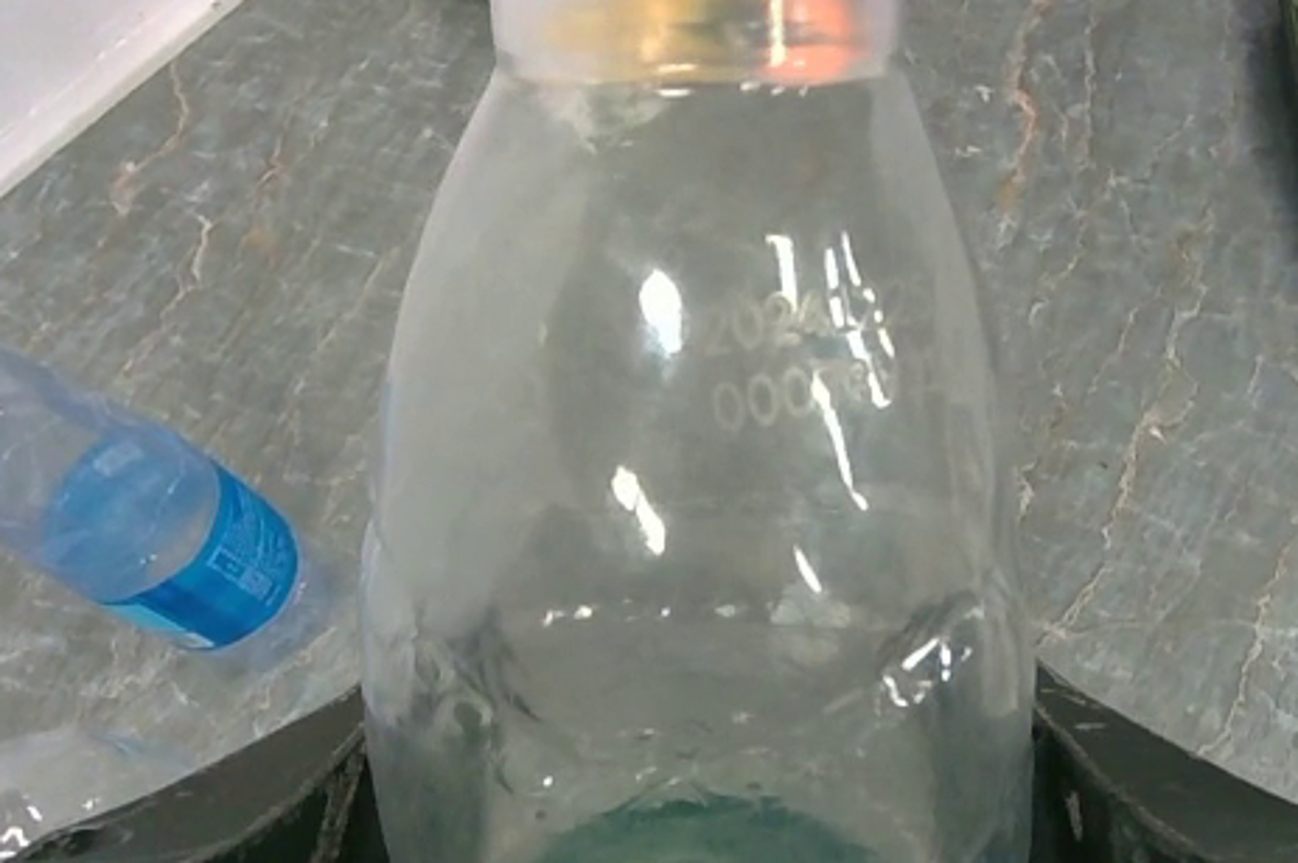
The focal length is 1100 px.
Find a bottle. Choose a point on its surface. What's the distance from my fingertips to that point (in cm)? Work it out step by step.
Where the fingertips would meet: at (719, 634), depth: about 14.9 cm
Bottle: at (82, 486), depth: about 32.3 cm
Forward = object depth - fingertip depth = 32.3 - 14.9 = 17.4 cm
Right of the fingertips: about -19.1 cm
Down from the fingertips: about -2.2 cm
Total distance = sqrt(forward^2 + right^2 + down^2) = sqrt(17.4^2 + (-19.1)^2 + (-2.2)^2) = 25.9 cm
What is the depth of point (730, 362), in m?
0.078
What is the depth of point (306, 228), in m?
0.555
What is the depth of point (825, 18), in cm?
7.5
